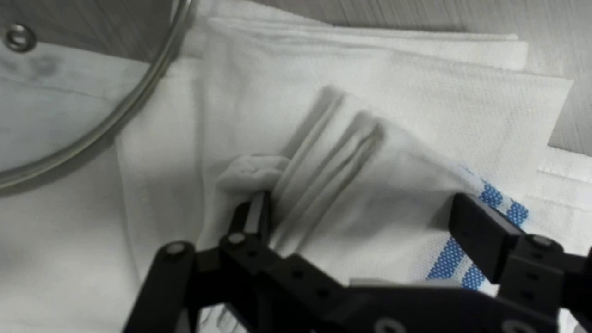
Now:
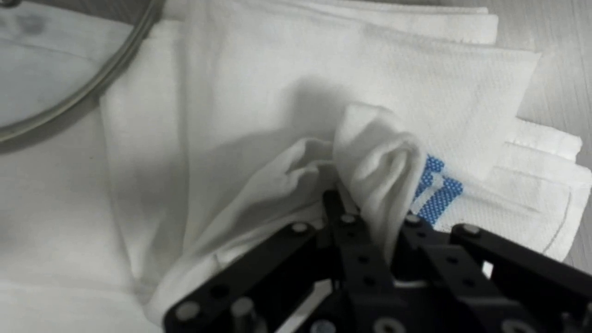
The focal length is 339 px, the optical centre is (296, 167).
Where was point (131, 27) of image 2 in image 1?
[148, 65]
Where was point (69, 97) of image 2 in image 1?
[82, 139]
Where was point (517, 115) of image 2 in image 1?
[548, 143]
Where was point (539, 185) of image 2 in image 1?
[571, 215]
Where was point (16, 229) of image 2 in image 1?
[26, 274]
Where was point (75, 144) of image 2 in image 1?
[89, 186]
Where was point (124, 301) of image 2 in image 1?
out of view
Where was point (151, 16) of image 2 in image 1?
[168, 54]
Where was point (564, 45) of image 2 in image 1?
out of view
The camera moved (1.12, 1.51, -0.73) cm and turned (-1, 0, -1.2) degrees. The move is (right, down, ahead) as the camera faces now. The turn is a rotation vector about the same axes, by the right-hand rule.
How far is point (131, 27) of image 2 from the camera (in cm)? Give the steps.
Match in image 1: (148, 65)
Lens distortion: small
With the camera's turn undone = (148, 65) rotated by (1, 0, 1.2) degrees = (149, 55)
Disparity in y = 55 − 27 = 28 px
Pixels from centre = 55 − 167 = -112 px
Depth = (focal length × move down − pixels from centre × move ahead) ÷ disparity = (339 × 1.51 − (-112) × (-0.73)) ÷ 28 = (511.89 − 81.76) ÷ 28 = 430.13 ÷ 28 = 15.4 cm
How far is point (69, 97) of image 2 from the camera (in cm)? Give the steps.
Match in image 1: (82, 139)
Lens distortion: small
With the camera's turn undone = (82, 139) rotated by (1, 0, 1.2) degrees = (82, 129)
Disparity in y = 129 − 97 = 32 px
Pixels from centre = 129 − 167 = -38 px
Depth = (focal length × move down − pixels from centre × move ahead) ÷ disparity = (339 × 1.51 − (-38) × (-0.73)) ÷ 32 = (511.89 − 27.74) ÷ 32 = 484.15 ÷ 32 = 15.1 cm
